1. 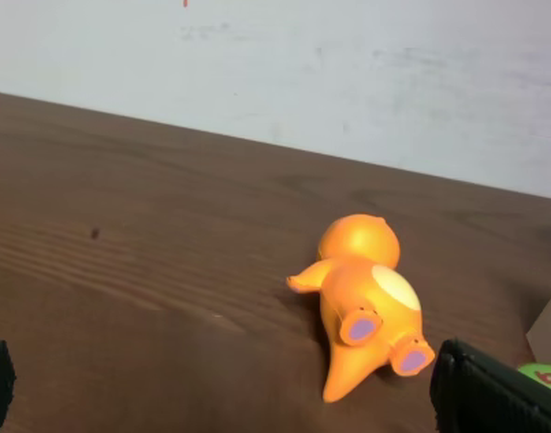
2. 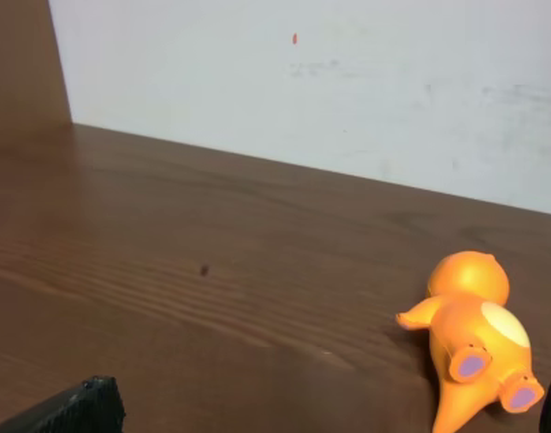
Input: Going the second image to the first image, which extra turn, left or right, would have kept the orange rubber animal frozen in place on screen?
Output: Left.
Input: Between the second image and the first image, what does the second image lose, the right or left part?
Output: Right.
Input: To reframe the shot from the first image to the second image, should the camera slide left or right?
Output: Left.
